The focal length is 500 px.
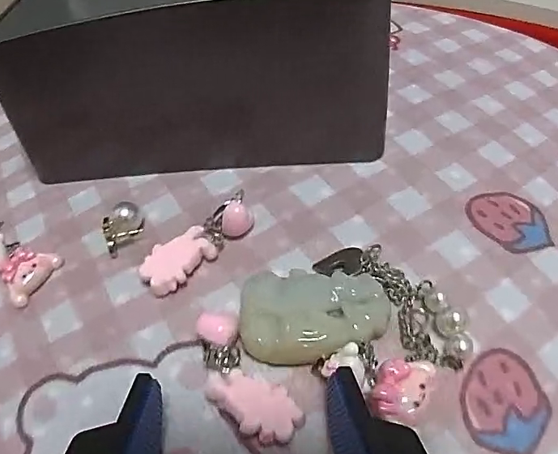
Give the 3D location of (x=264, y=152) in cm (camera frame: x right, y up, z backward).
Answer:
(-0.5, 2.8, -18.5)

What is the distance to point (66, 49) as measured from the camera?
0.149m

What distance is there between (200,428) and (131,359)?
0.031 meters

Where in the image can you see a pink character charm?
(21,268)

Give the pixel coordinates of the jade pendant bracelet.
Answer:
[312, 310]

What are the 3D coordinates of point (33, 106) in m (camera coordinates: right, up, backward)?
(-0.089, 0.046, -0.166)

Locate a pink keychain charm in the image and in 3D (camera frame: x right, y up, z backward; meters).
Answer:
(179, 257), at (-0.031, -0.009, -0.154)

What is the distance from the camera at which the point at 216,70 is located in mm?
158

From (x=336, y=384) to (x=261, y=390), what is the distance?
0.023 meters

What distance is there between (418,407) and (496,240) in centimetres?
6.7

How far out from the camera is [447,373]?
129mm

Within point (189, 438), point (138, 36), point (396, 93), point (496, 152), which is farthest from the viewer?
point (396, 93)

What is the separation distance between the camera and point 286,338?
133mm

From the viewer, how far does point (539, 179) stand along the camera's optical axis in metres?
0.176

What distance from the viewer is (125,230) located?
166 mm

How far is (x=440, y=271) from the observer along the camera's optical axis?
15.2 cm

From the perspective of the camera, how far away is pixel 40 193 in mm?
192

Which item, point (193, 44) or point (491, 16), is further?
point (491, 16)

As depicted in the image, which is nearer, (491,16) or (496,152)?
(496,152)
